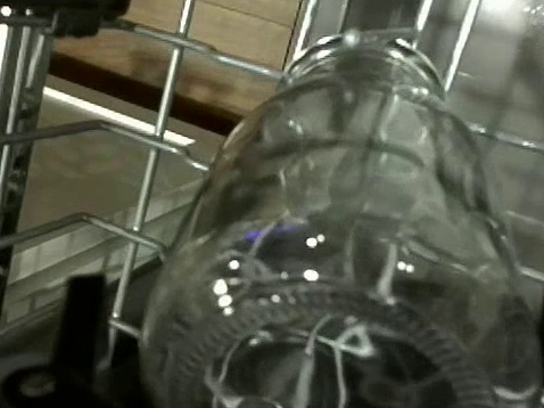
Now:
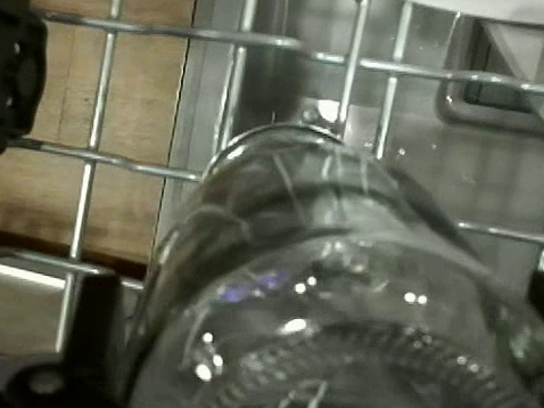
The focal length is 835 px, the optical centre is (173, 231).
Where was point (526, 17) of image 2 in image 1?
out of view
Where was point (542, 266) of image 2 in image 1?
out of view
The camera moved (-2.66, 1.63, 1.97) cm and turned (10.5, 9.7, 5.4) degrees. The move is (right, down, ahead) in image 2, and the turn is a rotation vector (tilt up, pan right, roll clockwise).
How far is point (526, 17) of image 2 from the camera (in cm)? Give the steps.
In image 1: out of view, so can't triangulate
Estimated depth ≈ 26.5 cm
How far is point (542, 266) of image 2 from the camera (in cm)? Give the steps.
In image 1: out of view, so can't triangulate
Estimated depth ≈ 26.9 cm
